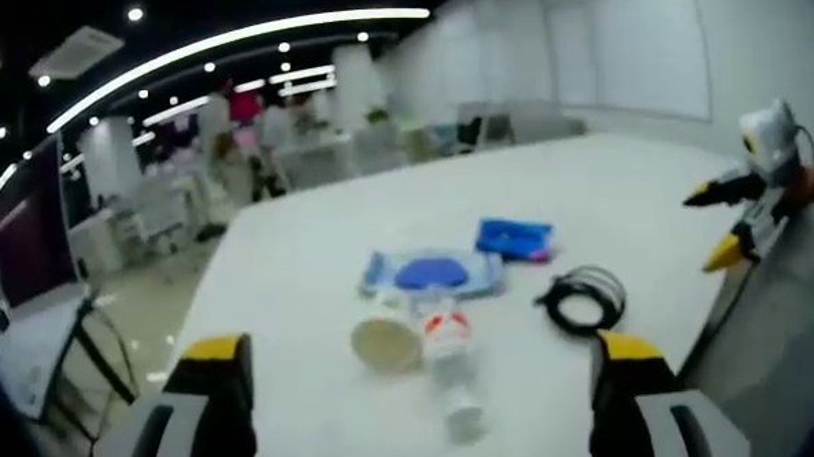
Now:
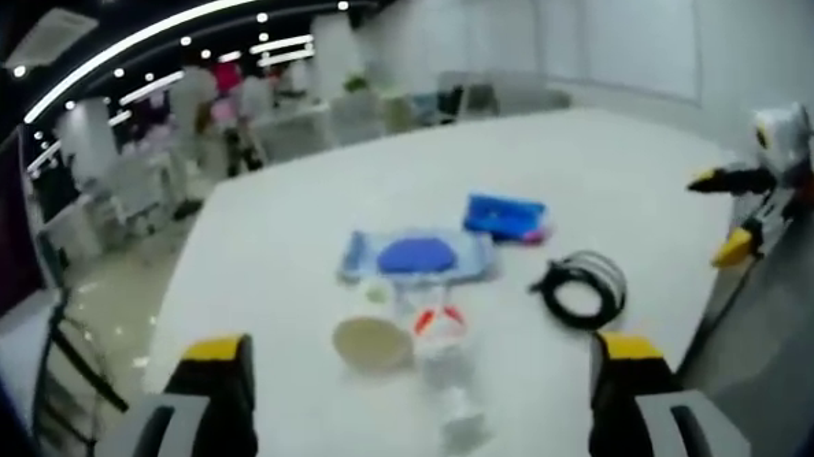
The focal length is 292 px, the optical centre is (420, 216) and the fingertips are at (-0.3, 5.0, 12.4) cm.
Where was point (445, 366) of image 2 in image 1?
[454, 365]
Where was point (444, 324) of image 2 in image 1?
[452, 328]
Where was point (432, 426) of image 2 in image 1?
[437, 421]
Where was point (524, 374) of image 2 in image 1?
[526, 376]
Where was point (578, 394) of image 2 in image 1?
[580, 397]
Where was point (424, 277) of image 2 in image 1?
[436, 290]
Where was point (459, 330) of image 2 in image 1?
[465, 333]
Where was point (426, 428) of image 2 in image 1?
[432, 424]
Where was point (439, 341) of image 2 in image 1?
[447, 341]
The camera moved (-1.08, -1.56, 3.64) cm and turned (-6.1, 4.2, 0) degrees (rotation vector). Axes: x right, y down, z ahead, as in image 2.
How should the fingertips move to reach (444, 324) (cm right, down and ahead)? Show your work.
In image 1: (452, 328)
Lens distortion: small
Without the rotation = (452, 328) rotated by (6.1, -4.2, 0) degrees = (430, 293)
Parallax in y = 293 − 324 = -31 px
Pixels from centre = 293 − 216 = 77 px
Depth = (focal length × move down − pixels from centre × move ahead) / parallax = (292 × (-1.56) − 77 × 3.64) / (-31) = (-455.52 − 280.28) / (-31) = -735.8 / (-31) = 23.7 cm
Right of the camera ≈ 2.1 cm
Down from the camera ≈ 9.3 cm
Offset = (right, down, depth) − fingertips = (2.1, 9.3, 23.7) − (-0.3, 5.0, 12.4) = (2.4, 4.3, 11.3) cm
Is that point where the fingertips would close? no
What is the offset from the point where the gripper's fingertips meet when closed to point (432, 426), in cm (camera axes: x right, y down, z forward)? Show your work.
In image 1: (437, 421)
Lens distortion: significant, but it mostly cancels in the depth
Without the rotation = (437, 421) rotated by (6.1, -4.2, 0) degrees = (415, 377)
Parallax in y = 377 − 426 = -49 px
Pixels from centre = 377 − 216 = 161 px
Depth = (focal length × move down − pixels from centre × move ahead) / parallax = (292 × (-1.56) − 161 × 3.64) / (-49) = (-455.52 − 586.04) / (-49) = -1041.56 / (-49) = 21.3 cm
Right of the camera ≈ 1.1 cm
Down from the camera ≈ 18.9 cm
Offset = (right, down, depth) − fingertips = (1.1, 18.9, 21.3) − (-0.3, 5.0, 12.4) = (1.4, 13.9, 8.9) cm
Is that point where the fingertips would close? no
